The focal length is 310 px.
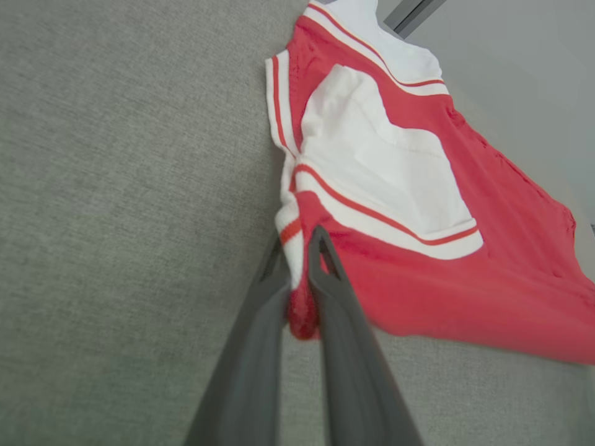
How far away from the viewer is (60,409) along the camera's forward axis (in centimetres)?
10.3

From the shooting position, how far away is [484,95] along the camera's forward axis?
68.3 cm

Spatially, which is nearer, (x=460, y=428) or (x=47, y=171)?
(x=47, y=171)

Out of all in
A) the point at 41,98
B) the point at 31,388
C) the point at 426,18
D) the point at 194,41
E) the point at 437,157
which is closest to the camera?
the point at 31,388

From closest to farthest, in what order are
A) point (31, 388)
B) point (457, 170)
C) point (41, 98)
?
point (31, 388) < point (41, 98) < point (457, 170)

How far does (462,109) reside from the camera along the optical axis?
0.331 m

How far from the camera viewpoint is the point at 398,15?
0.570m

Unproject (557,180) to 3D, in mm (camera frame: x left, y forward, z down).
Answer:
(-403, 443, -66)

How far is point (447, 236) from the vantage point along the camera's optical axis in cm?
20.6

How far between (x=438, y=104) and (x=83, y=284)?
0.288 m

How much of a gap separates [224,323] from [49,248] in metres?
0.072

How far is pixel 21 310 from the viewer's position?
0.103m

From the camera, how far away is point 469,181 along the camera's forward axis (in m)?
0.271

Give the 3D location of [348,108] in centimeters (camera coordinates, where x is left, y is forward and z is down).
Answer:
(-3.1, 18.5, -7.1)

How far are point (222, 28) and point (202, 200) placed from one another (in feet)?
0.376

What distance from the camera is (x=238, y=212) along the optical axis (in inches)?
5.85

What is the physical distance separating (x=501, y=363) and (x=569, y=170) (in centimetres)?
91.8

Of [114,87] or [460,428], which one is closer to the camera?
[114,87]

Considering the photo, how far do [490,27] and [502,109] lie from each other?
22.4cm

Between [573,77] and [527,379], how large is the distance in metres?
0.707

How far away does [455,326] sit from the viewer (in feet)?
0.633

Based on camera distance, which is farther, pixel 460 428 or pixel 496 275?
pixel 496 275

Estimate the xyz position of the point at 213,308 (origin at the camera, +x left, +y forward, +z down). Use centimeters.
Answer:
(3.6, 13.3, 3.7)
